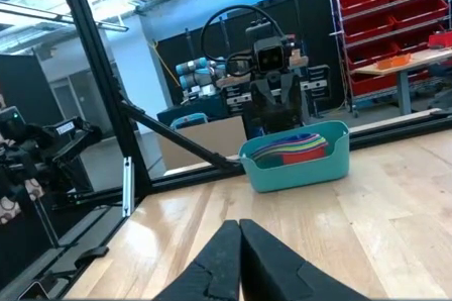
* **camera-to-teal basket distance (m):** 0.580
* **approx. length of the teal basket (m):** 0.177
